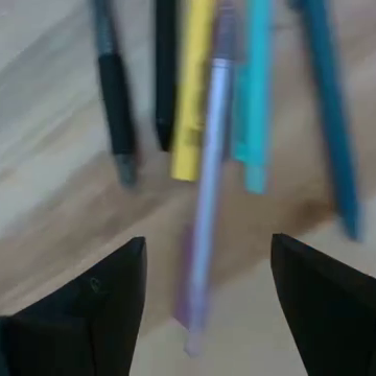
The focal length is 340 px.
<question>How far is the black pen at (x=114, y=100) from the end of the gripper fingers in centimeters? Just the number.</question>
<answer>7.2</answer>
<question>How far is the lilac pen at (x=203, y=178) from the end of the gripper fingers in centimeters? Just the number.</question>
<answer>4.0</answer>
